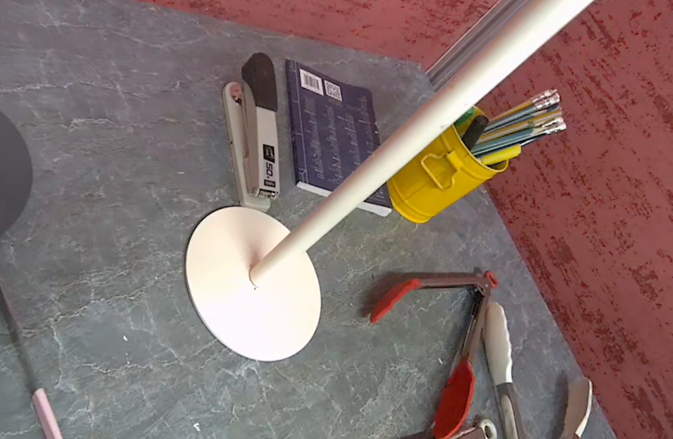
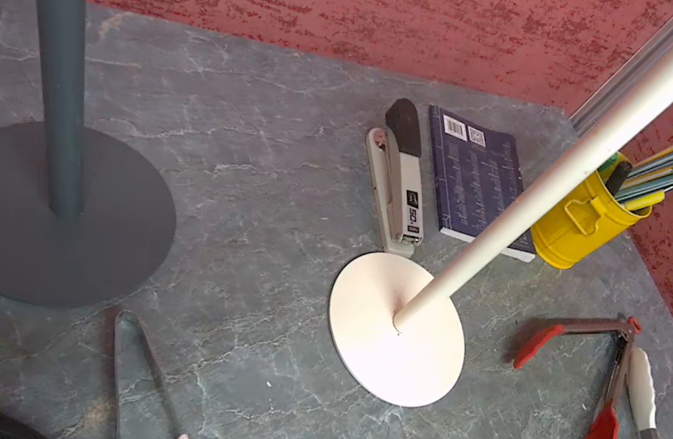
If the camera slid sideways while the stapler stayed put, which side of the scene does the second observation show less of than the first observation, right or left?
right

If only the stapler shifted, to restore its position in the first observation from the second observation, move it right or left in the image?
left

